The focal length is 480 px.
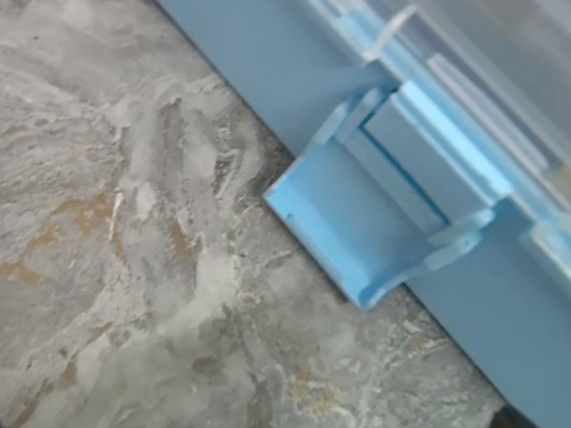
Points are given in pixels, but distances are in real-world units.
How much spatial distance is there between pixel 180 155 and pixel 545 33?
11.5 cm

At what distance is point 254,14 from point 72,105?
7.1 centimetres

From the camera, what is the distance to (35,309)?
0.141 meters

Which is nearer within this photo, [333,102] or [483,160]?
[483,160]

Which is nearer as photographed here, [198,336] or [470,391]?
[198,336]

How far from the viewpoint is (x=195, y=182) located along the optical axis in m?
0.168

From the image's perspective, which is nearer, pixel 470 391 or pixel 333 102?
pixel 333 102

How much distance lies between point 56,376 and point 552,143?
13.7 centimetres

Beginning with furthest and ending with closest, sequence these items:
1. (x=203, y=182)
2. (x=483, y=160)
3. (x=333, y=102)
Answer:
(x=203, y=182) > (x=333, y=102) > (x=483, y=160)

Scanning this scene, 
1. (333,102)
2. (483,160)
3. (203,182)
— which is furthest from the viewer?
(203,182)

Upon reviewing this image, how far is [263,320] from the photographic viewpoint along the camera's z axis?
0.162 m

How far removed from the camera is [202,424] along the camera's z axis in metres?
0.147

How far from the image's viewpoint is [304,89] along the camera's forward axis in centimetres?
14.7

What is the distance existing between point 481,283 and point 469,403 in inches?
2.14

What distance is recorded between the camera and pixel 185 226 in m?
0.162

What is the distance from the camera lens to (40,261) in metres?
0.145

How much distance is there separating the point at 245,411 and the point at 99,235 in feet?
0.221

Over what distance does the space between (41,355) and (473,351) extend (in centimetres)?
13.4

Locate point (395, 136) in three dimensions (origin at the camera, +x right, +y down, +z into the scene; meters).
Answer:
(0.024, -0.017, 0.111)

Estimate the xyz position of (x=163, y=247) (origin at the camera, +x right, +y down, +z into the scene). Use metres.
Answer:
(-0.040, 0.010, 0.158)

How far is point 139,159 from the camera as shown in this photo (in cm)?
16.4

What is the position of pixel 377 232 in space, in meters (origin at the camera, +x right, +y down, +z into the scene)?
(0.026, 0.004, 0.147)

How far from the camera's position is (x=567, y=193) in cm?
10.7
